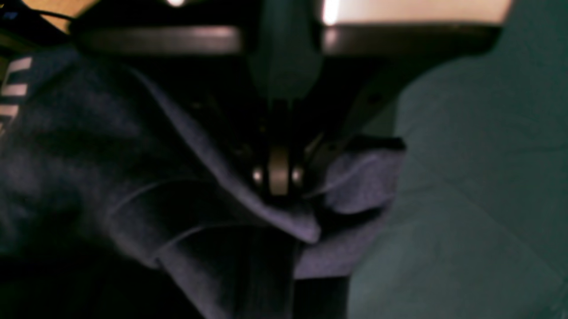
(1) At what distance from the camera does the point at (546,114) appear in millimetres? Leave out the unit.
Solution: 167
(2) camera to the point at (509,99) distance pls
(Unit: millimetres) Leave out the unit.
Solution: 165
(3) How far does the point at (526,200) lie from the point of view of this shot in millimetres? Leave out the unit.
Solution: 166
(4) Is the point at (525,170) nearer than 96 millimeters to the camera or not? (Y/N)
Solution: N.
(5) What is the distance between the camera and the point at (270,38) in millimetres? Leave out the unit.
Solution: 154
(6) Judging from the image, how far is the point at (526,200) from the point at (546,114) in millimetres? Leave out the unit.
Solution: 65
(7) Find the depth of the point at (502,227). (Unit: millimetres) Leave out the unit.
Solution: 165
